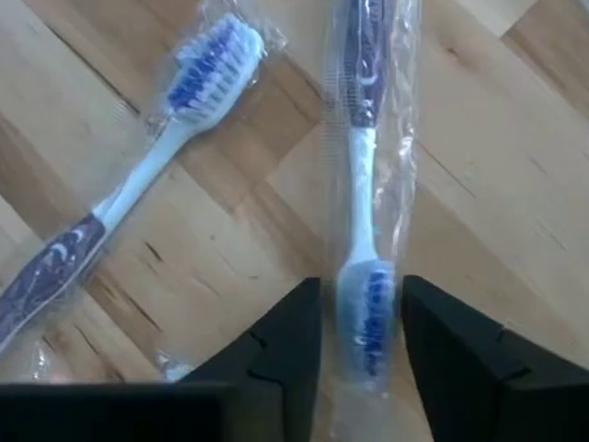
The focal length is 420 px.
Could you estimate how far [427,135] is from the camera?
110mm

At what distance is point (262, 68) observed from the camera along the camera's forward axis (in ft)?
0.388

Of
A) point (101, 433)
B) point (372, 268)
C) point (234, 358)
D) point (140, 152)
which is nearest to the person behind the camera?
point (101, 433)

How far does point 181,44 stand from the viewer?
0.402 feet

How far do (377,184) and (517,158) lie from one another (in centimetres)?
3.7

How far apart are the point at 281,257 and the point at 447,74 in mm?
66

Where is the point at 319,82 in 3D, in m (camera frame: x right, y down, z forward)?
(0.007, -0.038, 0.115)

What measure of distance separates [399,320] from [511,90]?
6.8 centimetres

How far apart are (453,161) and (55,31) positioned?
0.121 meters

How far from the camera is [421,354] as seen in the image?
0.283ft

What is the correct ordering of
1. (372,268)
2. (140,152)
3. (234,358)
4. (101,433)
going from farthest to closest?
(140,152) > (372,268) > (234,358) > (101,433)

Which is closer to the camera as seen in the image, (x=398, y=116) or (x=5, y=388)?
(x=5, y=388)

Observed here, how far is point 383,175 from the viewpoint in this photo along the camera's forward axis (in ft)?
0.358

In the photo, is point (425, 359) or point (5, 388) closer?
point (5, 388)

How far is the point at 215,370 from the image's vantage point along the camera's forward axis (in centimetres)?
6.1

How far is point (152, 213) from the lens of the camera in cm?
11.9

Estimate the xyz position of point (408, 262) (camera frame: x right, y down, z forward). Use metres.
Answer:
(0.030, 0.011, 0.108)

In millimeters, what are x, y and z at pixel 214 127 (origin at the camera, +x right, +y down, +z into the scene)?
(-22, -26, 119)

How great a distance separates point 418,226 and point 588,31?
2.73 inches

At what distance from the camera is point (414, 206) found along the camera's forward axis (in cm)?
10.9

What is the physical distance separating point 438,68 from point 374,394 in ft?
0.288

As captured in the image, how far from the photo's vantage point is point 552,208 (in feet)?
0.338
